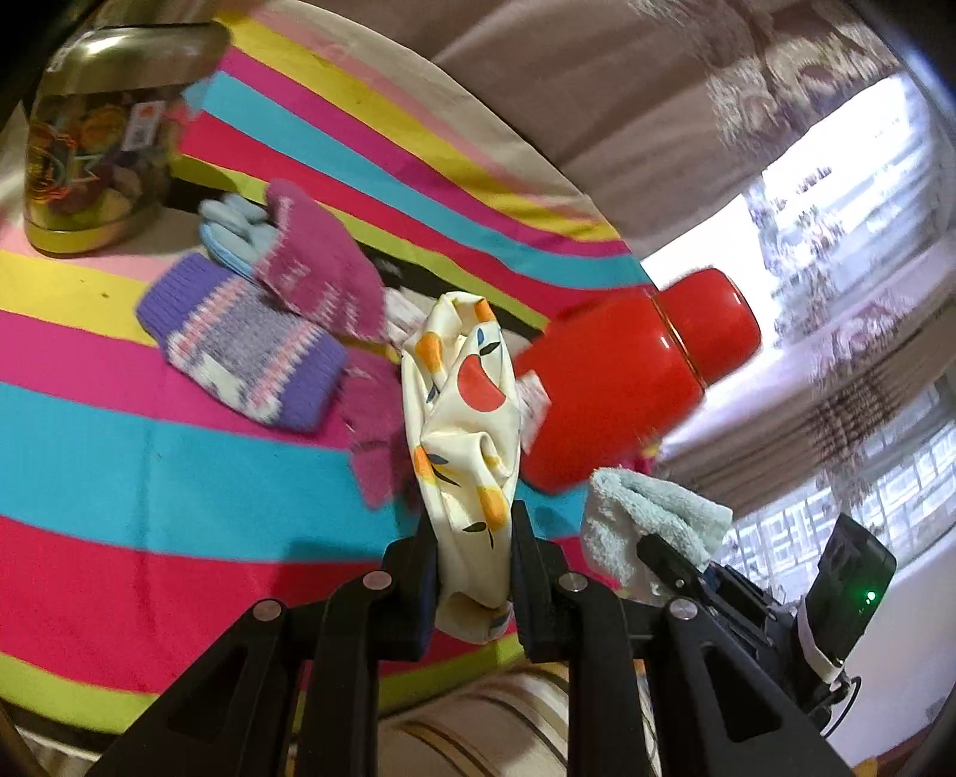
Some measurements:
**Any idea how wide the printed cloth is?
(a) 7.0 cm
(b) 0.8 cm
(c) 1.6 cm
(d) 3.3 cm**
(d)

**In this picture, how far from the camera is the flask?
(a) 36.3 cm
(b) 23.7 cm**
(b)

